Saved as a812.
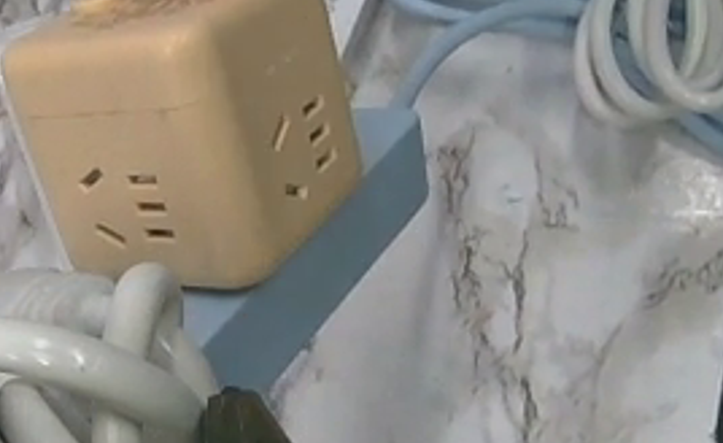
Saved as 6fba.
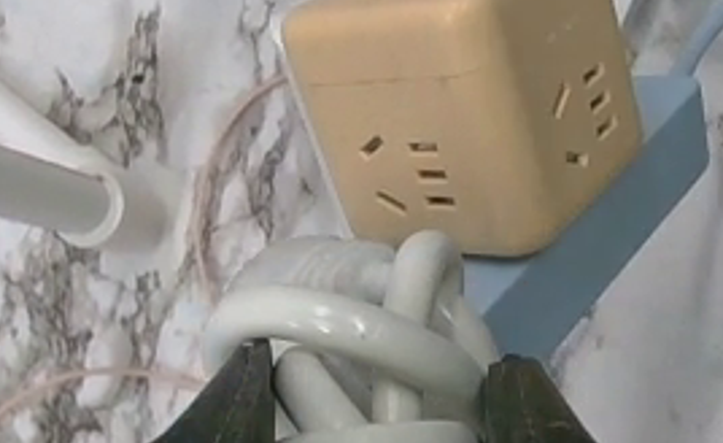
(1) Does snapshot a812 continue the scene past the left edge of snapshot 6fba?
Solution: no
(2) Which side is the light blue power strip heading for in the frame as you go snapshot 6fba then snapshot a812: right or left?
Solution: left
